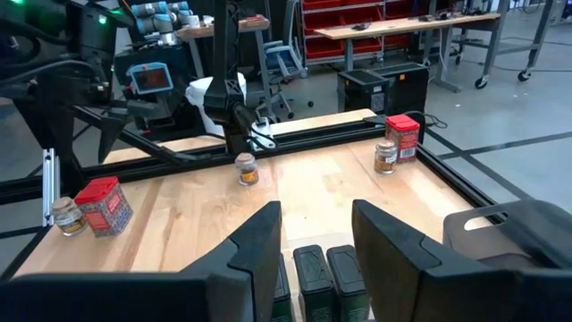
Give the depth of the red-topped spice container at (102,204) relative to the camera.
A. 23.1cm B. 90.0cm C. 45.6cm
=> C
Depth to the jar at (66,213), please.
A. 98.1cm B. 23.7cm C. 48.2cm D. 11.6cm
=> C
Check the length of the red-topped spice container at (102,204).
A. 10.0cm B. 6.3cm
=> A
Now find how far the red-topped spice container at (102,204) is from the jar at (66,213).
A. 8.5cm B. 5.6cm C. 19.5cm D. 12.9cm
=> A
